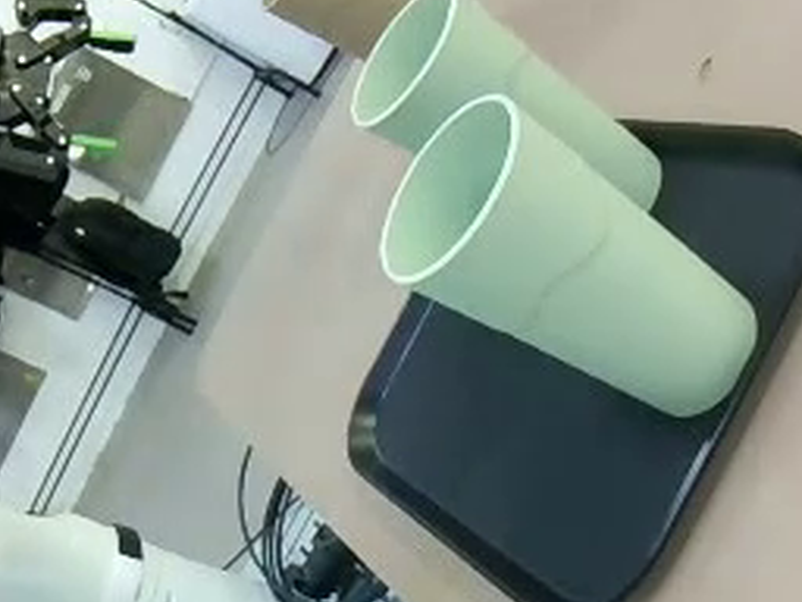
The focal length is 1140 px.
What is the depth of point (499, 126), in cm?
46.5
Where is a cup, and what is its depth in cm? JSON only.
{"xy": [502, 224], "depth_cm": 41.7}
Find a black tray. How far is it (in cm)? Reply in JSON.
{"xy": [543, 475], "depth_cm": 59.4}
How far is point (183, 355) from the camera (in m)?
4.18
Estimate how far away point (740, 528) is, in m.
0.46
